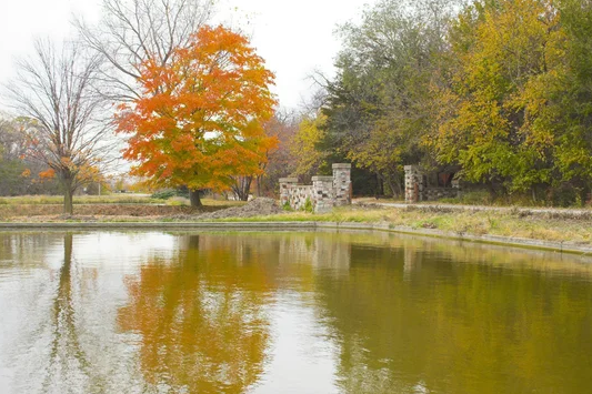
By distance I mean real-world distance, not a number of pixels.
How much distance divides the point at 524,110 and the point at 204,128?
48.0ft

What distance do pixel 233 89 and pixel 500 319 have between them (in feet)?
81.1

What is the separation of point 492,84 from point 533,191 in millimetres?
5024

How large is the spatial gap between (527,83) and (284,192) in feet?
49.9

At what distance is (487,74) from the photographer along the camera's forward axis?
2802cm

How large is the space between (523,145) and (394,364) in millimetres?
22840

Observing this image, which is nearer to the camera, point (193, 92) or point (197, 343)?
point (197, 343)

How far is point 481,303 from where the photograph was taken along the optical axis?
9.28 m

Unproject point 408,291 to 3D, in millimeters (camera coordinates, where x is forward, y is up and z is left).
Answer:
(10376, -1528, -1816)

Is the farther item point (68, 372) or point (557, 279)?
point (557, 279)

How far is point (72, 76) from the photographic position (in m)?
30.8

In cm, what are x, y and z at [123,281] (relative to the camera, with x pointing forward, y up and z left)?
(1133, -149, 303)

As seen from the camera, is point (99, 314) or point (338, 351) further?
point (99, 314)

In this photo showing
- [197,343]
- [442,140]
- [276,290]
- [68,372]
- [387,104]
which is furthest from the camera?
[387,104]

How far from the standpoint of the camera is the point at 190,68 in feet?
105

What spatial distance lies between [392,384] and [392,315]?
291 cm

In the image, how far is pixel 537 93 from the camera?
2470 cm

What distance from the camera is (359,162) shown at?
39172 millimetres

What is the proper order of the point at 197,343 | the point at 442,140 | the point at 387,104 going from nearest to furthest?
the point at 197,343, the point at 442,140, the point at 387,104

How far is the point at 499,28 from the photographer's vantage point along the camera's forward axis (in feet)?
90.2

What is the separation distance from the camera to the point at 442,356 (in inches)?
254

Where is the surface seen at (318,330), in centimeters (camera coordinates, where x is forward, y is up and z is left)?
(762, -158, -26)

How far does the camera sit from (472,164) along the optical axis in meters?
30.4
